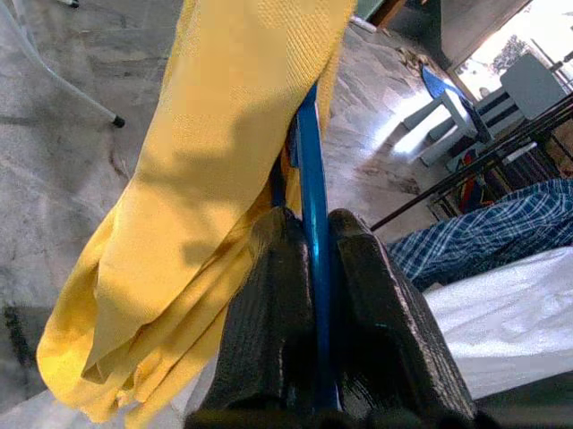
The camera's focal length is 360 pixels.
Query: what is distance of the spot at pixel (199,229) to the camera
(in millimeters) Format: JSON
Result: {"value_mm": 125}
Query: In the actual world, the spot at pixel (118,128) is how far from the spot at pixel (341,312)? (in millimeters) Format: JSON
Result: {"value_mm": 1045}
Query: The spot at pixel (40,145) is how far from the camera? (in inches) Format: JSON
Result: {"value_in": 33.4}
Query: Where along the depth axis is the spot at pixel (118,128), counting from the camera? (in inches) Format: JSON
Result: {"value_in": 38.2}
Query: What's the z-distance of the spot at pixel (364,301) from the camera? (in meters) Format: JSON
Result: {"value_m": 0.062}
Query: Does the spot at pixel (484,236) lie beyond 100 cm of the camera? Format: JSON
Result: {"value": false}
